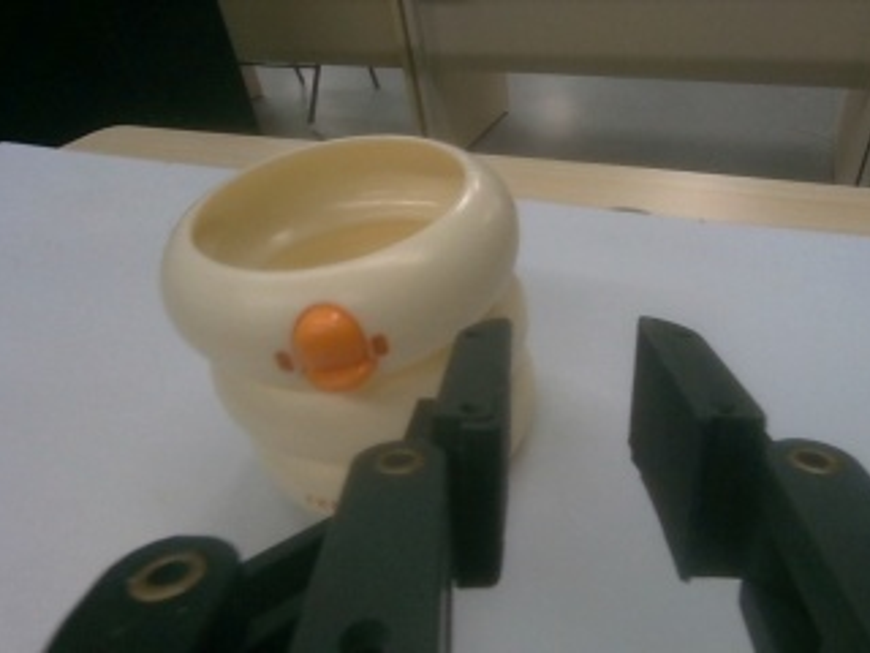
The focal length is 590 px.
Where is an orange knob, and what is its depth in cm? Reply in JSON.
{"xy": [333, 344], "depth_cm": 13.7}
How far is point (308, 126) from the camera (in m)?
2.069
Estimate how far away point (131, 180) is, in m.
0.432
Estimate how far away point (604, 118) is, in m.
2.190
